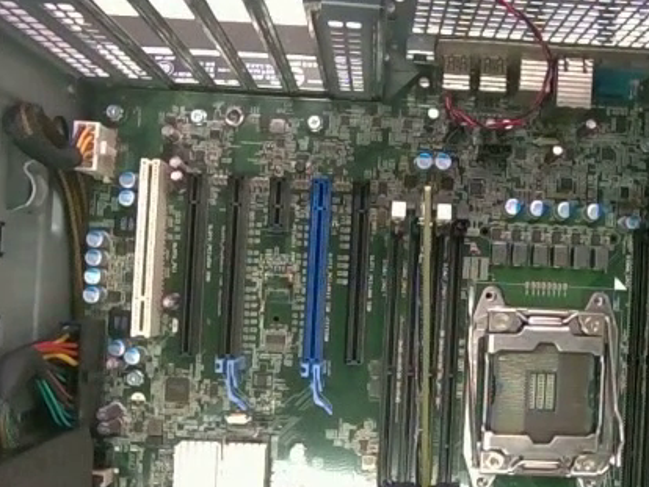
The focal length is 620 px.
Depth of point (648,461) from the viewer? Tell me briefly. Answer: The distance from the camera to point (648,461) is 11.4 in.
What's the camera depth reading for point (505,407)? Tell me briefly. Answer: Point (505,407) is at a depth of 11.7 in.
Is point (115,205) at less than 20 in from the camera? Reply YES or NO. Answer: YES
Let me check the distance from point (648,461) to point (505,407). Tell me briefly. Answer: From point (648,461) to point (505,407) it is 3.1 in.
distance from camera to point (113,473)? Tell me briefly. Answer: Point (113,473) lies at roughly 12.3 in from the camera.
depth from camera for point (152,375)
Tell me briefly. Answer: Measured from the camera, point (152,375) is 12.4 in away.
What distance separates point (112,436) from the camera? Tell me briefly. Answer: The depth of point (112,436) is 12.4 in.
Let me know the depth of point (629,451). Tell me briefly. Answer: The estimated depth of point (629,451) from the camera is 11.5 in.
